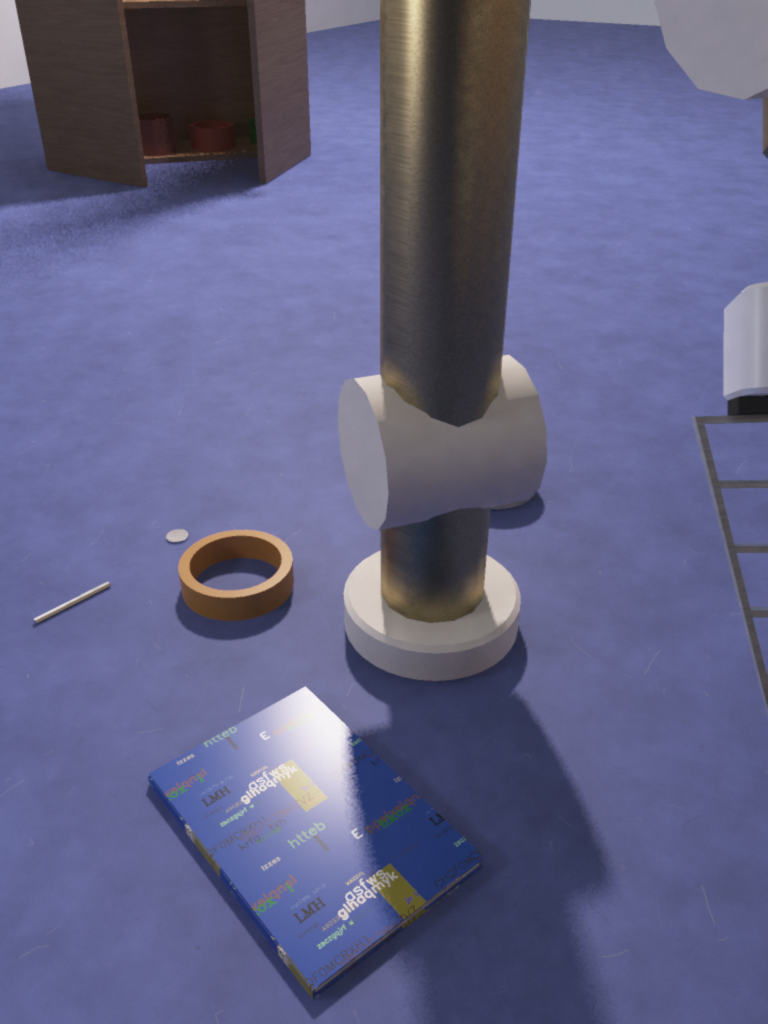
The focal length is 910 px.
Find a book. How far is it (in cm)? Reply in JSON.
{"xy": [314, 835], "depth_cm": 55.0}
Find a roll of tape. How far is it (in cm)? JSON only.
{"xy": [236, 600], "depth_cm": 71.8}
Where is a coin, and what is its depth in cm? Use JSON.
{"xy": [177, 536], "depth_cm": 82.3}
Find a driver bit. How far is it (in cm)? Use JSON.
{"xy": [72, 603], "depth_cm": 74.2}
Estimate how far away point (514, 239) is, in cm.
156.5
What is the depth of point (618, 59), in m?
3.41
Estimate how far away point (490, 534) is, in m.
0.83
